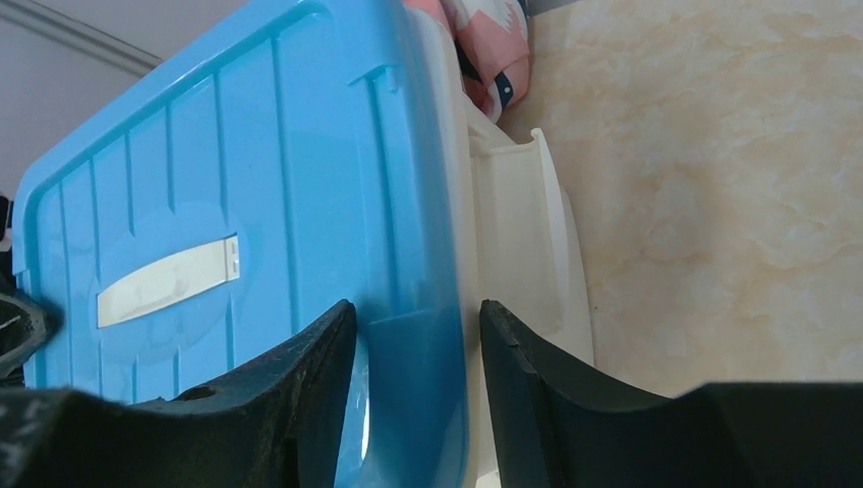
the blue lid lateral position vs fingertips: 66 millimeters left
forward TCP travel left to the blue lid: 75 millimeters
